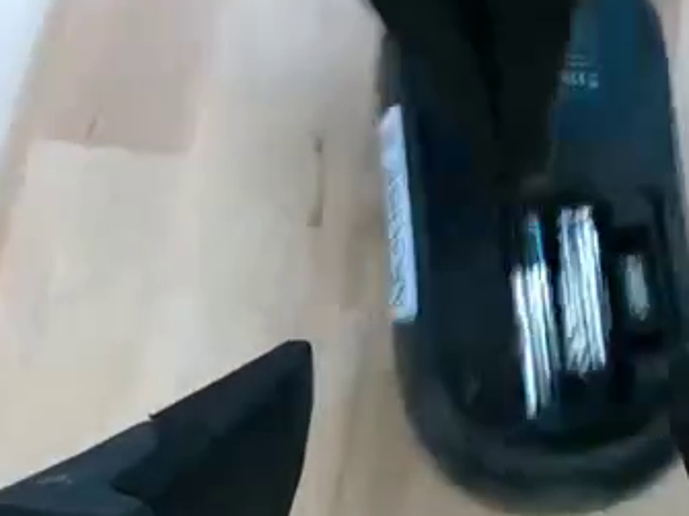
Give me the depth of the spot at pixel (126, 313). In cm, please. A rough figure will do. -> ~17 centimeters
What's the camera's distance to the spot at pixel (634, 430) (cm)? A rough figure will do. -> ~11 centimeters
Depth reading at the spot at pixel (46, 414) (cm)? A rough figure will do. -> ~16 centimeters
